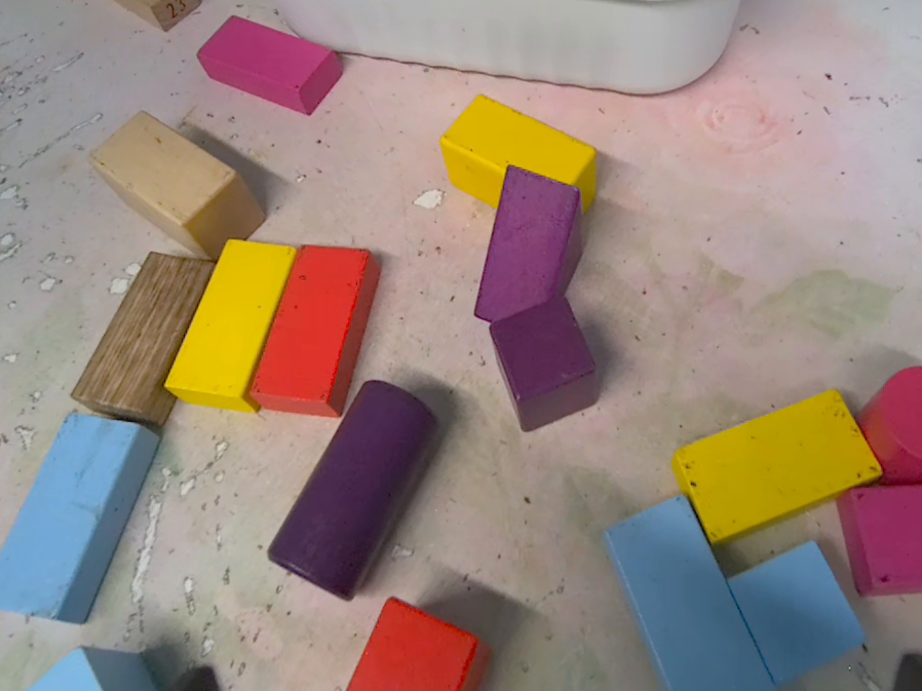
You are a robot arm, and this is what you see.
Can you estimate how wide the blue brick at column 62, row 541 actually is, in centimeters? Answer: 3.3 cm
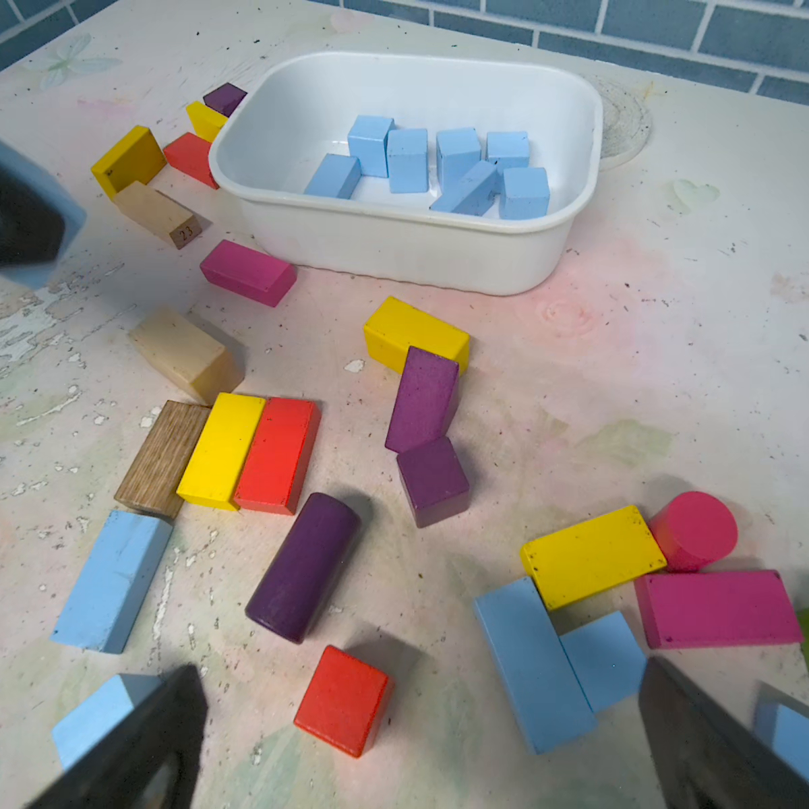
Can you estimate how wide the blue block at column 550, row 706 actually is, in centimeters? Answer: 2.9 cm
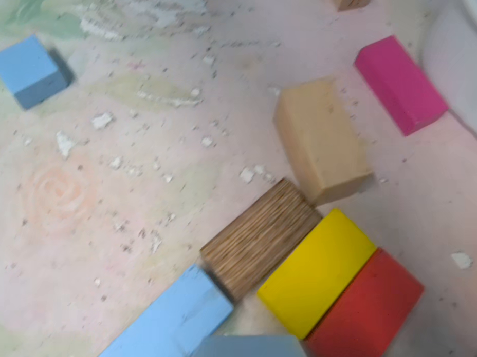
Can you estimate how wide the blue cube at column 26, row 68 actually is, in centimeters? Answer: 2.8 cm
